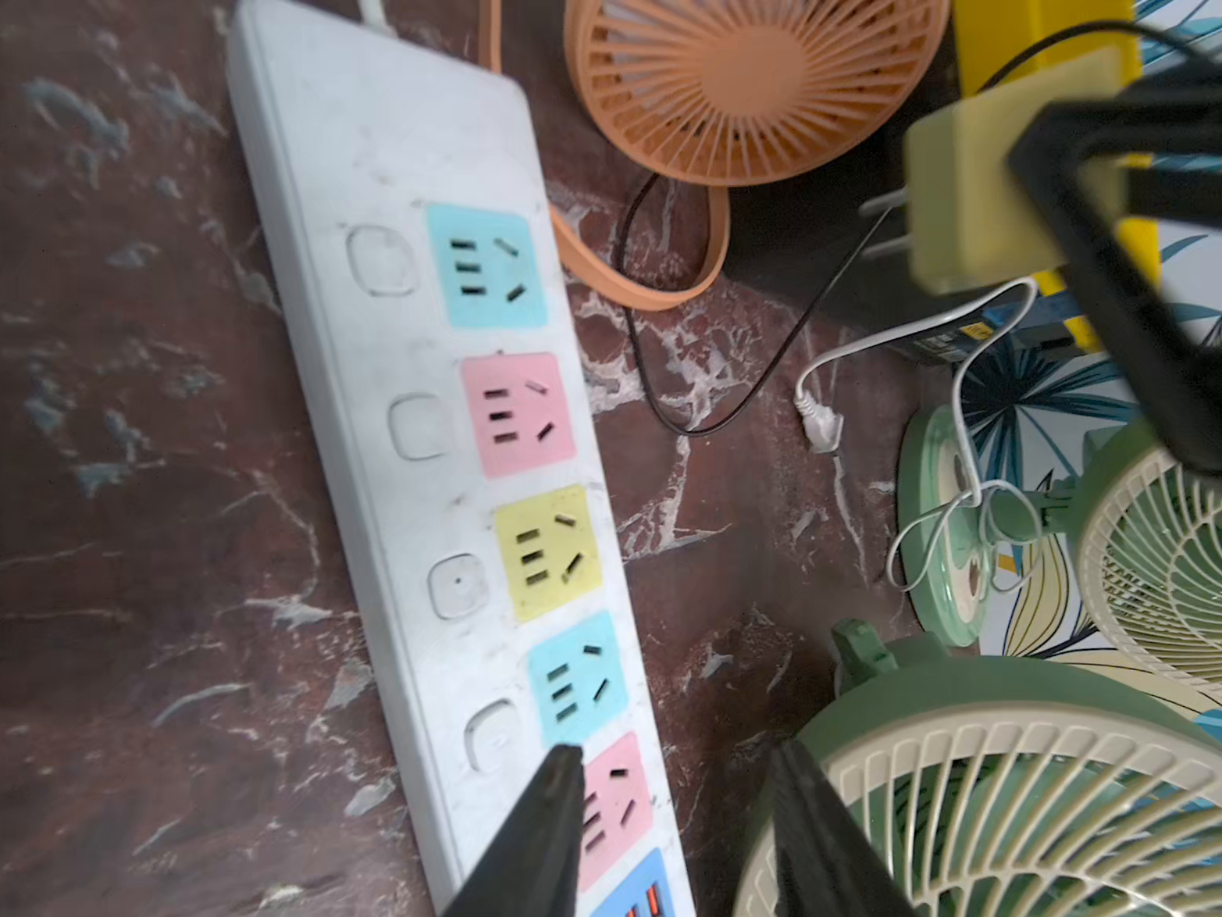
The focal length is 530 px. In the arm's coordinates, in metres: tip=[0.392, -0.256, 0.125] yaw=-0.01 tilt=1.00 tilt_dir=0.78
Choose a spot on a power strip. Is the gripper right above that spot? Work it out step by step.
Power strip: pixel (388, 138)
Going straight down, the gripper lands at: (470, 695)
Error right in the picture ≈ -0.034 m
Error up in the picture ≈ 0.141 m
Picture right, in the arm's axes = (cos(yaw), sin(yaw)) = (cos(-0.01), sin(-0.01)) = (1.000, -0.010)
Picture up, in the arm's axes = (-sin(yaw), cos(yaw)) = (0.010, 1.000)
Move = error right × picture right + error up × picture up = -0.034 × (1.000, -0.010) + 0.141 × (0.010, 1.000) = (-0.033, 0.141) m
Target = tip + move = (0.392, -0.256) + (-0.033, 0.141) = (0.359, -0.115) m
Length of the move = √((-0.033)² + 0.141²) = 0.145 m
Lined up (within 0.02 m)? 0.145 ≥ 0.02, so no
